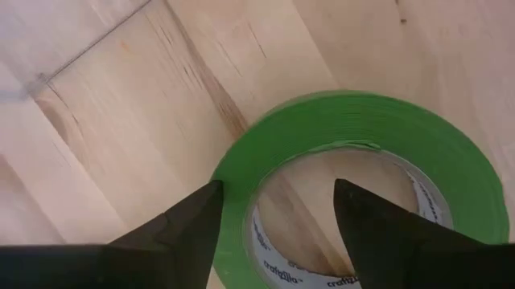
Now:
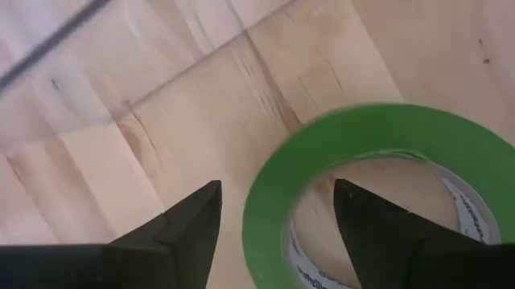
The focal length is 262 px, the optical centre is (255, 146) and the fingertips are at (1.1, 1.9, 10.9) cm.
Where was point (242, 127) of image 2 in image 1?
[168, 100]
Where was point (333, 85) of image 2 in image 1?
[256, 52]
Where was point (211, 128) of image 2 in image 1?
[136, 102]
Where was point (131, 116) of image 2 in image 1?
[49, 91]
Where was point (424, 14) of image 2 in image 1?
out of view
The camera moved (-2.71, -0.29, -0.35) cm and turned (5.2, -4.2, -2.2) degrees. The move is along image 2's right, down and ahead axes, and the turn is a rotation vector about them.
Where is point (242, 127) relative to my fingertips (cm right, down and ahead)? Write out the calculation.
In image 1: (168, 100)
Lens distortion: small
Without the rotation = (168, 100) rotated by (-5.2, 4.2, 2.2) degrees = (191, 122)
Disparity in x = 191 - 242 = -51 px
Pixels from centre = 191 - 255 = -64 px
Depth = (focal length × move right - pixels from centre × move ahead) / disparity = (262 × (-2.71) - (-64) × (-0.35)) / (-51) = (-710.02 - 22.4) / (-51) = -732.42 / (-51) = 14.4 cm
Right of the camera = (x - centre x) × depth / focal length = (242 - 255) × 14.4 / 262 = -0.7 cm
Down from the camera = (y - centre y) × depth / focal length = (127 - 146) × 14.4 / 262 = -1.0 cm
Offset = (right, down, depth) - fingertips = (-0.7, -1.0, 14.4) - (1.1, 1.9, 10.9) = (-1.8, -2.9, 3.5) cm
Between the fingers? no
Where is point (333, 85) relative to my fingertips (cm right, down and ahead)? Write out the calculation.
In image 1: (256, 52)
Lens distortion: small
Without the rotation = (256, 52) rotated by (-5.2, 4.2, 2.2) degrees = (278, 78)
Disparity in x = 278 - 333 = -55 px
Pixels from centre = 278 - 255 = 23 px
Depth = (focal length × move right - pixels from centre × move ahead) / disparity = (262 × (-2.71) - 23 × (-0.35)) / (-55) = (-710.02 - (-8.05)) / (-55) = -701.97 / (-55) = 12.8 cm
Right of the camera = (x - centre x) × depth / focal length = (333 - 255) × 12.8 / 262 = 3.8 cm
Down from the camera = (y - centre y) × depth / focal length = (85 - 146) × 12.8 / 262 = -3.0 cm
Offset = (right, down, depth) - fingertips = (3.8, -3.0, 12.8) - (1.1, 1.9, 10.9) = (2.7, -4.9, 1.9) cm
Between the fingers? no
